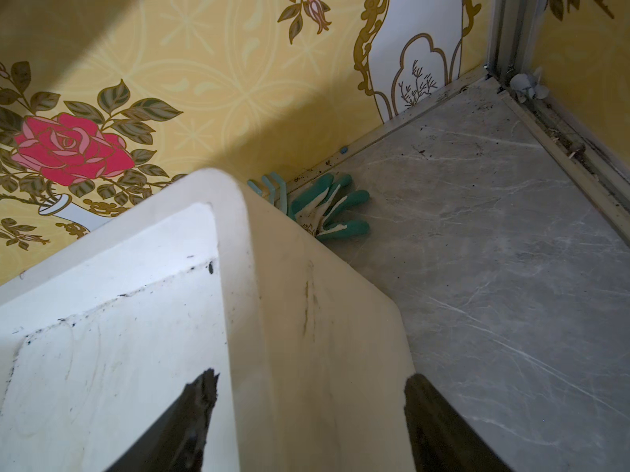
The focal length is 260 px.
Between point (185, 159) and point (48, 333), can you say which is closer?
point (48, 333)

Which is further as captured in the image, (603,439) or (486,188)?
(486,188)

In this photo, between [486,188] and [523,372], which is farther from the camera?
[486,188]

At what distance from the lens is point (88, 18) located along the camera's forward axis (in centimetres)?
25.2

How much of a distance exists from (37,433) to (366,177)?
16.31 inches

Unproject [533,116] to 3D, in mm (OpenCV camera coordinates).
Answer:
(273, -140, 345)

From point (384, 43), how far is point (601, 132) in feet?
0.88

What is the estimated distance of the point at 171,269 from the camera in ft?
0.56

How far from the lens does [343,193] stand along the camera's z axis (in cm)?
40.0

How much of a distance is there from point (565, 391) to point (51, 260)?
0.41m

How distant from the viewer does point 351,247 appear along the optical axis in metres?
0.37

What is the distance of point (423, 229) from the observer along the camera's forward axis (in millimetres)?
341

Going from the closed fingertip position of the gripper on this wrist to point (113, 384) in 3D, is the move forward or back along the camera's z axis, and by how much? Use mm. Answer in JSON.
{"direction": "forward", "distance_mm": 75}

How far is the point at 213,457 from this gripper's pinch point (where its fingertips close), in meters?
0.09

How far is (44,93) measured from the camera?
29.0 cm

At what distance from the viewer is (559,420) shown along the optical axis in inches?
9.36

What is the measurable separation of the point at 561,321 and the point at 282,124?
381 millimetres

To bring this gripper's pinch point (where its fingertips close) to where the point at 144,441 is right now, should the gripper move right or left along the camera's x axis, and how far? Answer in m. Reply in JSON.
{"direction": "left", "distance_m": 0.037}

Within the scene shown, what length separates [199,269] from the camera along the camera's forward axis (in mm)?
174

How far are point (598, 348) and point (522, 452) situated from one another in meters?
0.11

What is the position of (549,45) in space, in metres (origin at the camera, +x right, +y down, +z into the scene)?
(0.284, -0.217, 0.336)

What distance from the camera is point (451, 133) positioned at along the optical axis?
36.9 centimetres

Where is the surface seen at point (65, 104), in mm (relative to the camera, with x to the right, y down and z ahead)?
(-295, -146, 303)

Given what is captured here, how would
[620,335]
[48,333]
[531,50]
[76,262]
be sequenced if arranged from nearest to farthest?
[76,262] < [48,333] < [620,335] < [531,50]

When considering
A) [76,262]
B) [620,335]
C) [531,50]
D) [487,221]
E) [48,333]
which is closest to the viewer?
[76,262]

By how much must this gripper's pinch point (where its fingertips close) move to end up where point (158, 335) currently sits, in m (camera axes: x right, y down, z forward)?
(-0.101, 0.011, 0.077)

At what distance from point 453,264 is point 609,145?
21.4cm
